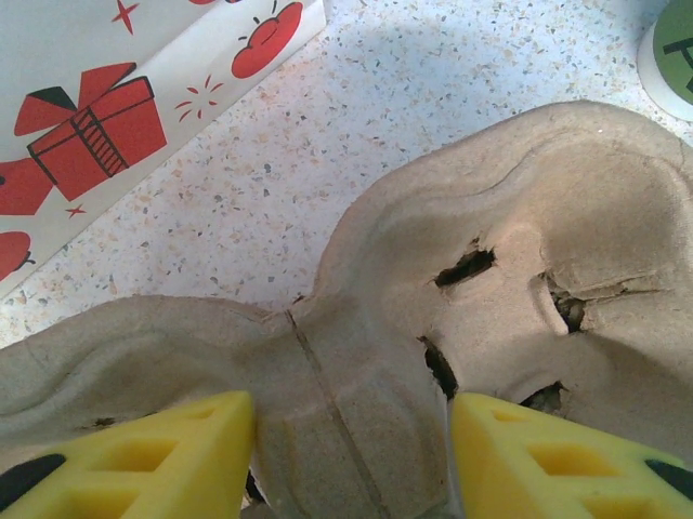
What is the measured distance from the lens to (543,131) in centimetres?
9.7

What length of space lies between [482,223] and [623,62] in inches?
6.68

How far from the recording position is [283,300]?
0.626 ft

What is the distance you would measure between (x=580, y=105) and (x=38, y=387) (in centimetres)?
13.7

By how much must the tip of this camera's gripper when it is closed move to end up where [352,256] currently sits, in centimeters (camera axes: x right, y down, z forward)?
(0.0, -3.5, 0.0)

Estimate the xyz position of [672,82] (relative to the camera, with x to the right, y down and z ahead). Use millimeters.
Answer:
(149, -81, 191)

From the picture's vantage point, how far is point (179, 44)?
146 millimetres

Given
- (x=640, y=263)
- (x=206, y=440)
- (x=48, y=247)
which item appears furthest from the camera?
(x=48, y=247)

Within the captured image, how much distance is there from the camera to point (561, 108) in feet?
0.325

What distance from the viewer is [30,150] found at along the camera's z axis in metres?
0.134

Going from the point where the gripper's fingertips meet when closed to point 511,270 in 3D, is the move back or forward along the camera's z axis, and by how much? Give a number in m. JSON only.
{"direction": "forward", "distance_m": 0.041}

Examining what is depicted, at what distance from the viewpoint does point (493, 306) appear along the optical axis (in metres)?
0.132

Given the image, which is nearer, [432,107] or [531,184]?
[531,184]

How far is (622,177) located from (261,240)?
0.461ft

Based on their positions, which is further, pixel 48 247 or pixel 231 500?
pixel 48 247

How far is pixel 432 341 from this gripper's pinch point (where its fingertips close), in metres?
0.044

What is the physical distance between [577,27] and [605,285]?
0.156 meters

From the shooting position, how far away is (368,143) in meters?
0.200

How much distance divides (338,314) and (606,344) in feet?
0.280

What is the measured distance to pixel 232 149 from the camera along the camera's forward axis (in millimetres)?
198

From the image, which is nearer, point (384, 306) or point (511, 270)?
point (384, 306)

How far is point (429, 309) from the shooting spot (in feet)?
0.419

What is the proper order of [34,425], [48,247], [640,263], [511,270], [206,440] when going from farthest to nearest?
1. [48,247]
2. [511,270]
3. [640,263]
4. [34,425]
5. [206,440]

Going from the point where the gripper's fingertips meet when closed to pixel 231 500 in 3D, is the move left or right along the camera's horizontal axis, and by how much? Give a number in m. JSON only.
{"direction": "left", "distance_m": 0.023}

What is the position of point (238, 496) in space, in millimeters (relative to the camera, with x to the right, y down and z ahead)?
(-22, 48, 85)

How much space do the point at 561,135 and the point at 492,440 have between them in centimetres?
7.0

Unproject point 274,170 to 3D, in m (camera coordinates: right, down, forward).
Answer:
(-0.034, -0.042, 0.197)
